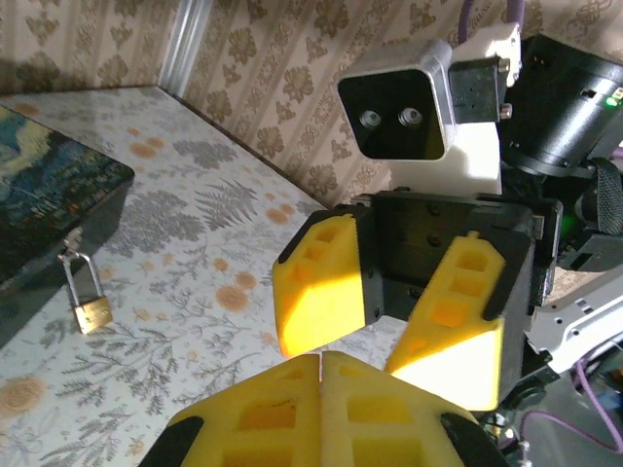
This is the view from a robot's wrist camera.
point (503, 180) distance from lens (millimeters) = 215
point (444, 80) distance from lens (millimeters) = 134
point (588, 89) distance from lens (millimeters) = 176
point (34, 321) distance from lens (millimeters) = 334
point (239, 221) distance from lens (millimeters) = 592
